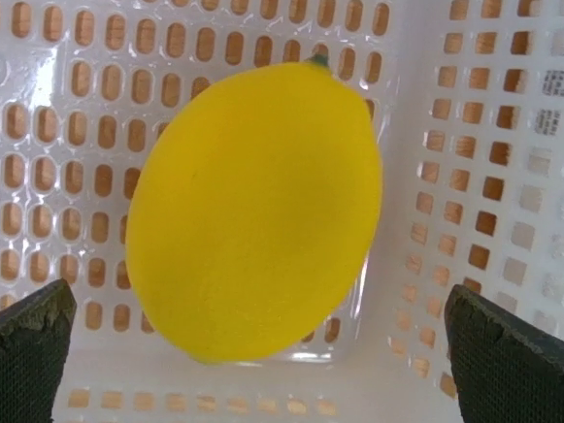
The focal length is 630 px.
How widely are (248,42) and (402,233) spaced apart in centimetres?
8.4

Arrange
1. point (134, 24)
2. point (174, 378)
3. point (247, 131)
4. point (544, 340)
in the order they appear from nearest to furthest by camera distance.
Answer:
point (544, 340) → point (247, 131) → point (134, 24) → point (174, 378)

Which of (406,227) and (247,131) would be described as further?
(406,227)

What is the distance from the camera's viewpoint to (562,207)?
6.34 inches

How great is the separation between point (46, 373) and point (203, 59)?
0.121 m

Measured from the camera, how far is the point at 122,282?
219mm

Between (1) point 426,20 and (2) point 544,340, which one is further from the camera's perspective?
(1) point 426,20

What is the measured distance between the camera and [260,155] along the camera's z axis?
16.2 cm

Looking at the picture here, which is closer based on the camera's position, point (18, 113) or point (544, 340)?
point (544, 340)

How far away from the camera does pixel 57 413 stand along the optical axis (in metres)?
0.197

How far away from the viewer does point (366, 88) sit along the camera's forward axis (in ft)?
0.722

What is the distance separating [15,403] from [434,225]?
0.142 m

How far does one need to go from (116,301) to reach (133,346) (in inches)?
0.74

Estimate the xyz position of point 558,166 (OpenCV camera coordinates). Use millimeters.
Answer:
(70, -11, 162)

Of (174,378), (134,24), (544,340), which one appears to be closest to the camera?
(544,340)

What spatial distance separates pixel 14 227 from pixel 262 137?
0.334ft

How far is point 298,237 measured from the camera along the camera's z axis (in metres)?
0.169

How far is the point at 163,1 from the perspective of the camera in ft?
0.665

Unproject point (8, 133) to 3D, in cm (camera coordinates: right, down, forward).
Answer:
(-8.9, -2.5, 20.1)

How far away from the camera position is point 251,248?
167mm

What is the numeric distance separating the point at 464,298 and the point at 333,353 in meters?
0.107

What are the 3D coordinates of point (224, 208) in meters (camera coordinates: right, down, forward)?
(-0.015, -0.001, 0.163)

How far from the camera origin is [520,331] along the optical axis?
0.373ft
